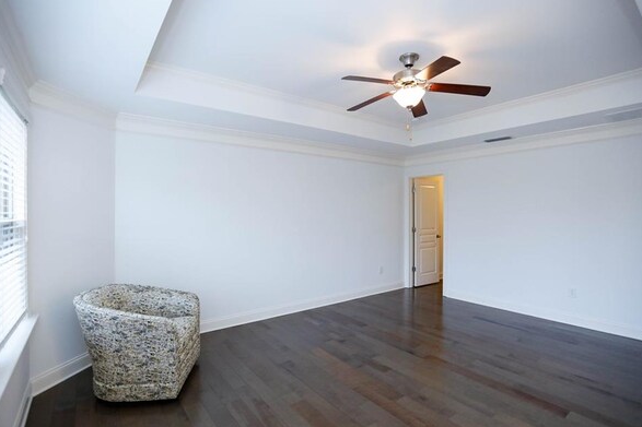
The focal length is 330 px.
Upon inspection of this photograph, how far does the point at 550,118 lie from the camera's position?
3.75m

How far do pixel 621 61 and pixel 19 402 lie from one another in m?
5.47

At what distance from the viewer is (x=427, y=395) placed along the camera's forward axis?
8.99 ft

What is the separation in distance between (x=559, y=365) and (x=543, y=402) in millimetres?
874

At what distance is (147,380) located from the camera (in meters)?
2.62

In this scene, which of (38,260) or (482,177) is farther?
(482,177)

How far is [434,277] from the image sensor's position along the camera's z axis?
6.99 metres

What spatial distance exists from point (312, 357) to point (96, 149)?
3059 millimetres

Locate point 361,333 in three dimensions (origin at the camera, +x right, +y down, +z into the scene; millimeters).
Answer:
(506, 1489, 4148)

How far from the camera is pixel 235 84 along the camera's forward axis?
3.44m

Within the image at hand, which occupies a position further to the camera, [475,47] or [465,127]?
[465,127]

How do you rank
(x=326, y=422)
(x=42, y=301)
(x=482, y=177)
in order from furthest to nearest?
1. (x=482, y=177)
2. (x=42, y=301)
3. (x=326, y=422)

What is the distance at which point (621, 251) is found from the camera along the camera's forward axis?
4.02 metres

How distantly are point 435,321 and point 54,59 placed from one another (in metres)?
4.86

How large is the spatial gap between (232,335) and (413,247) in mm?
3912

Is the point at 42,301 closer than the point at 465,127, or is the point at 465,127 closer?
the point at 42,301

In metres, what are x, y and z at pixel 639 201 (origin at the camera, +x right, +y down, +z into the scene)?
(3.78, -0.15, 3.88)

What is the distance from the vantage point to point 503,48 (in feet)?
8.87

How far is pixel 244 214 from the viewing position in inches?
178

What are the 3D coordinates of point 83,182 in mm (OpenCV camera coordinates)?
(-2281, -298, 3225)

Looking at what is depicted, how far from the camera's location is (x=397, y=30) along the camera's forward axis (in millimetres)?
2444

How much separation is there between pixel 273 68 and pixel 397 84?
1182 millimetres

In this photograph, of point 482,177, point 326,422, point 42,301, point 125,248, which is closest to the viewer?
point 326,422
